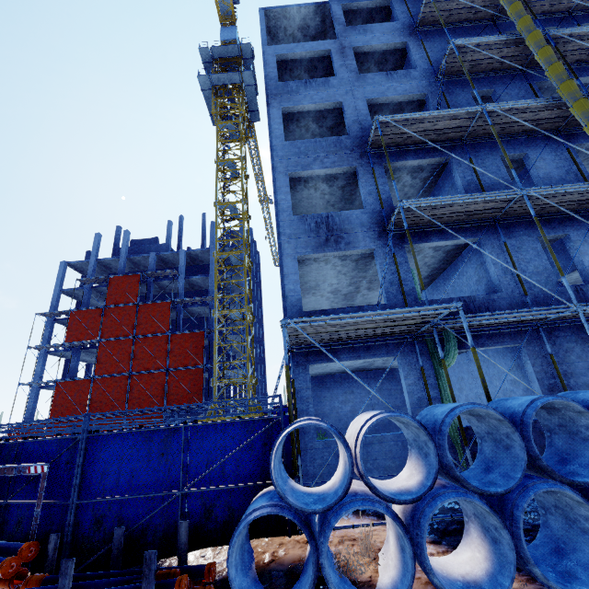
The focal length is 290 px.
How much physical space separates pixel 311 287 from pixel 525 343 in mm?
8855

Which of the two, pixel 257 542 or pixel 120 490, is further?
pixel 120 490

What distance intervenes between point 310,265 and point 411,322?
5696mm

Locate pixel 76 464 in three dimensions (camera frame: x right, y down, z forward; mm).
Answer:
(-4192, 3270, 5672)

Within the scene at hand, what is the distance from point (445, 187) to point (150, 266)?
35.7 m

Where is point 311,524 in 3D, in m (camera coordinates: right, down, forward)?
(0.25, 3.31, 4.25)

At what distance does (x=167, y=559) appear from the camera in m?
5.12

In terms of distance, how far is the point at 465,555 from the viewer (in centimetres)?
444

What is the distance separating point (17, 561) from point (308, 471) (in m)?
6.12

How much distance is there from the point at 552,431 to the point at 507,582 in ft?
9.11

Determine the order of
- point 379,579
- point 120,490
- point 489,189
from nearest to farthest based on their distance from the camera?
point 379,579
point 120,490
point 489,189

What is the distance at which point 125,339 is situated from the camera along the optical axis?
1296 inches

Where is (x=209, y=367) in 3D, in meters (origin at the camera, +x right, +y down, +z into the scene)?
(-9.45, 8.12, 32.69)

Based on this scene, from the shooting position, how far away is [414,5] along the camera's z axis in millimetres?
16500

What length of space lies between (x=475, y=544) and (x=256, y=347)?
3869 centimetres

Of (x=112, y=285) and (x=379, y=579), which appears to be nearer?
(x=379, y=579)

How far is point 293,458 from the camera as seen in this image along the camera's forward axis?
5.63 m

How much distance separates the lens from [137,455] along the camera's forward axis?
227 inches

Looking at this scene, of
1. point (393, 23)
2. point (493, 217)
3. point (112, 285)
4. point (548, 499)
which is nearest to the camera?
point (548, 499)

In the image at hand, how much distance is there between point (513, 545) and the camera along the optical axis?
12.4 feet

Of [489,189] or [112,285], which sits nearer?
[489,189]

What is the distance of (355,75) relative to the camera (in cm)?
1455

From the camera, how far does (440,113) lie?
11.0 m
